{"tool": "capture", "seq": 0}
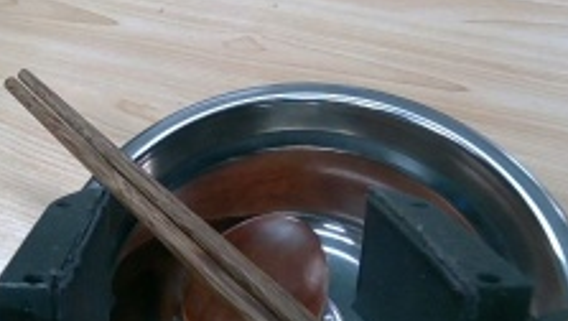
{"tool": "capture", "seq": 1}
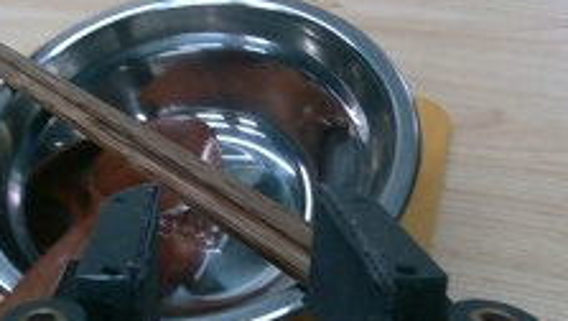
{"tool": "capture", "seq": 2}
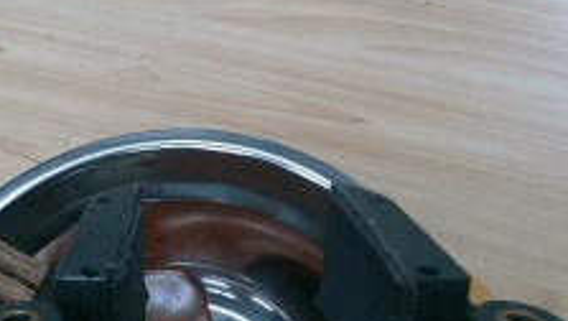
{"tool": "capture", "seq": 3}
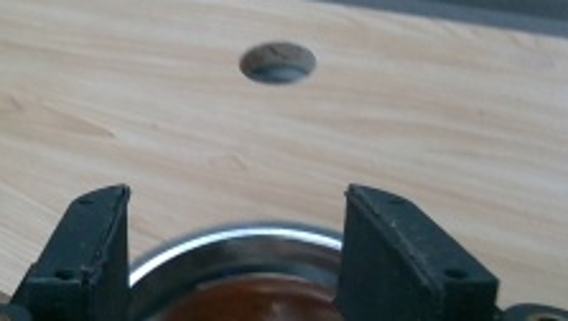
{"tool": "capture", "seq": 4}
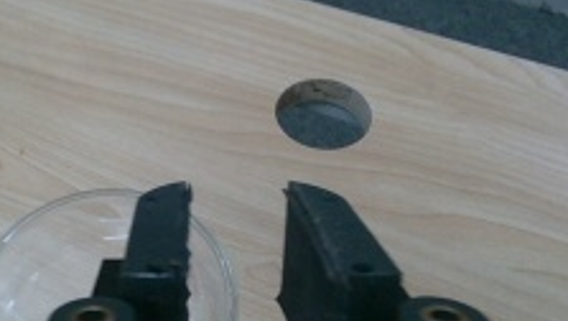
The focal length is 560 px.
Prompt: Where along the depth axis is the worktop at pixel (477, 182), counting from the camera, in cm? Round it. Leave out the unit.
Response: 28

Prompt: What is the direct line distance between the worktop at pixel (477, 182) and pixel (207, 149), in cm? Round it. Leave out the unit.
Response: 13

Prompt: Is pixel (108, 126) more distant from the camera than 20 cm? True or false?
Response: True.

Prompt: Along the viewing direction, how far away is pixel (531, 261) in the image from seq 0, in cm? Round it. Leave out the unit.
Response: 15

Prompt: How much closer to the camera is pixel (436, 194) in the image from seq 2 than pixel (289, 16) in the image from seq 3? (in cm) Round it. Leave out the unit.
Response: 20

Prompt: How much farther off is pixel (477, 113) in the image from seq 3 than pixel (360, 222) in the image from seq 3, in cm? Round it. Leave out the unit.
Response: 24

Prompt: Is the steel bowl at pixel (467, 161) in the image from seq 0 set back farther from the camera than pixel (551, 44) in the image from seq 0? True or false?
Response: False.

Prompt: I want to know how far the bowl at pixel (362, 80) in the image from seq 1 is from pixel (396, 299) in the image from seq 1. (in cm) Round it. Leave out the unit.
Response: 11

